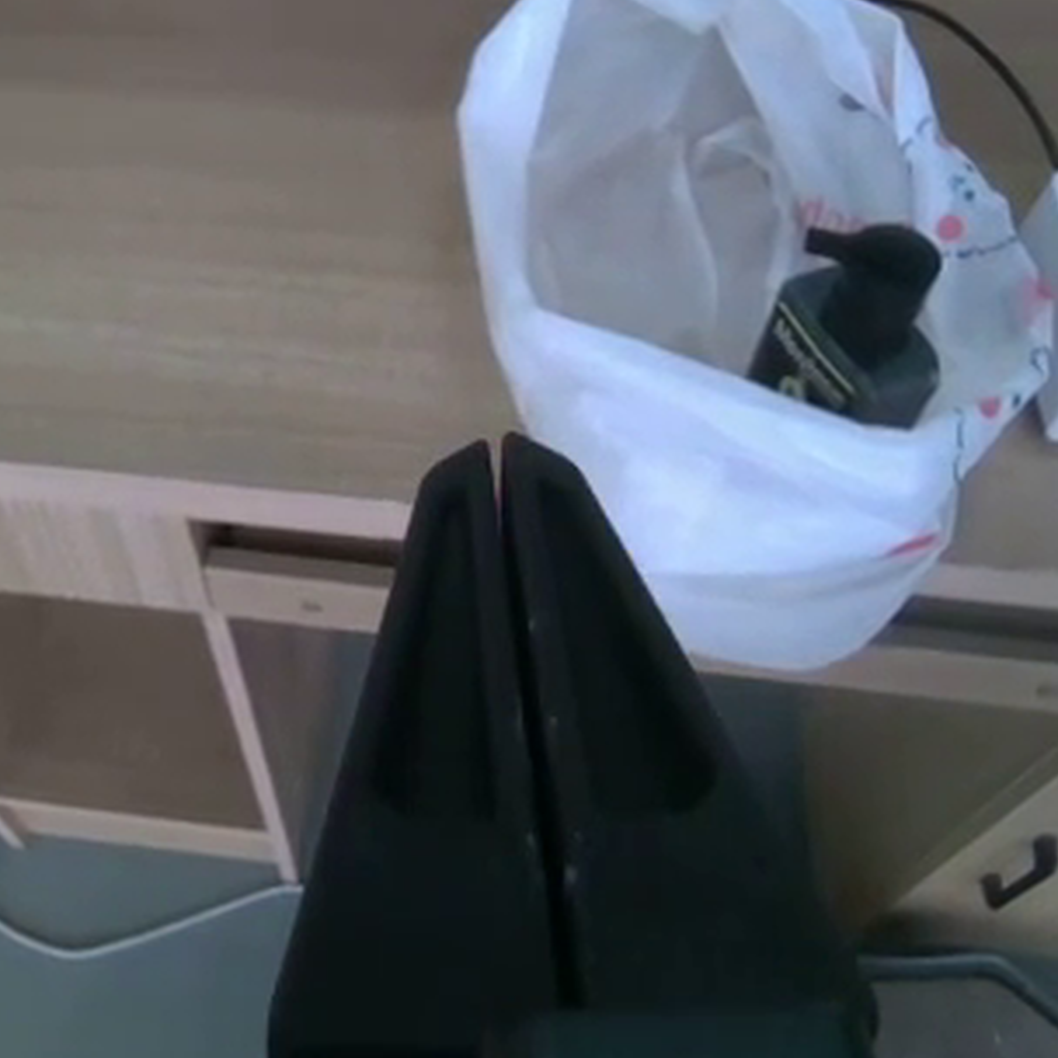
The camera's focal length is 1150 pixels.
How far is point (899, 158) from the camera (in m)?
0.530
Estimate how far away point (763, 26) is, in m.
0.529
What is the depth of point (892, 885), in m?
0.905
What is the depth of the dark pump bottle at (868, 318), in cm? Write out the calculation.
Actual size: about 5.6 cm
Opposite edges: (786, 286), (932, 344)
Size in the image = sqrt((932 - 786)^2 + (344 - 286)^2) = 157 px
Depth = focal length * actual size / size in the image = 1150 * 5.6 / 157 = 41.0 cm
